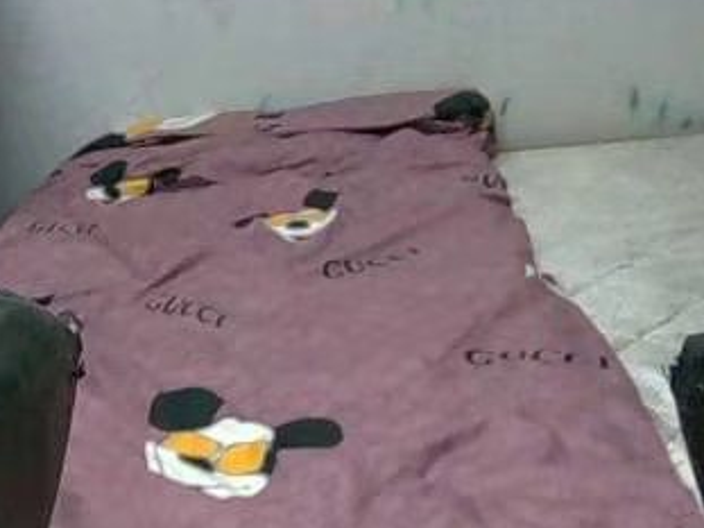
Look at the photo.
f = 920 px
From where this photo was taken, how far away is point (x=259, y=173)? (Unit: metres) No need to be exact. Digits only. 1.19
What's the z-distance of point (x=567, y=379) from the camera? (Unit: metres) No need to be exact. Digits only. 0.64
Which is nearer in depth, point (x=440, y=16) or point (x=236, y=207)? point (x=236, y=207)
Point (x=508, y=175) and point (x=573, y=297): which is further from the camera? point (x=508, y=175)
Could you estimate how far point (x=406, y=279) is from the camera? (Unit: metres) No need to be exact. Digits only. 0.83
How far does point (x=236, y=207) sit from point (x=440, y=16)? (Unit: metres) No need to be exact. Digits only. 0.45
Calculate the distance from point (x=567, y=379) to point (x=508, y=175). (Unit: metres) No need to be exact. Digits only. 0.63
